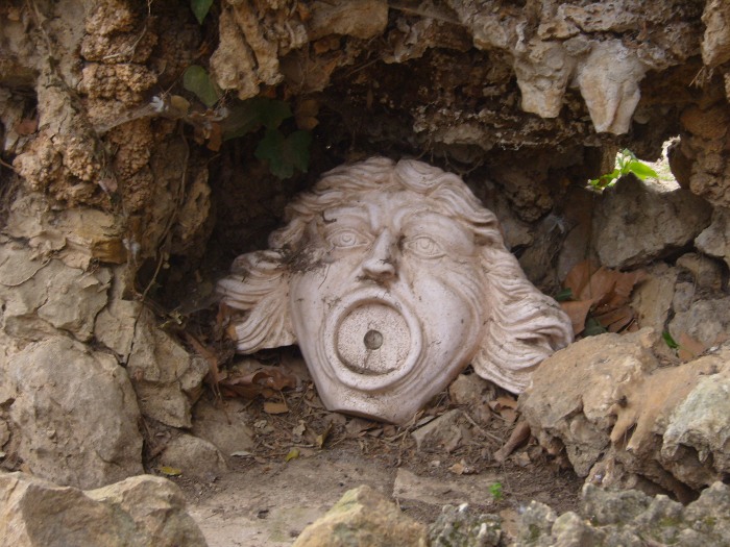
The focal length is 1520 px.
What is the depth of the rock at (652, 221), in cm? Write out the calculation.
Edge pixels: (593, 216), (711, 216)
Actual size ≈ 17.9 cm
Size in the image = 711 − 593 = 118 px
Distance from the camera = focal length × actual size ÷ size in the image = 1520 × 17.9 ÷ 118 = 230.6 cm
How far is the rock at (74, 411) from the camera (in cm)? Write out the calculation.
Edge pixels: (69, 337), (69, 485)
Actual size ≈ 18.9 cm
Size in the image = 485 − 337 = 148 px
Distance from the camera = focal length × actual size ÷ size in the image = 1520 × 18.9 ÷ 148 = 194.1 cm
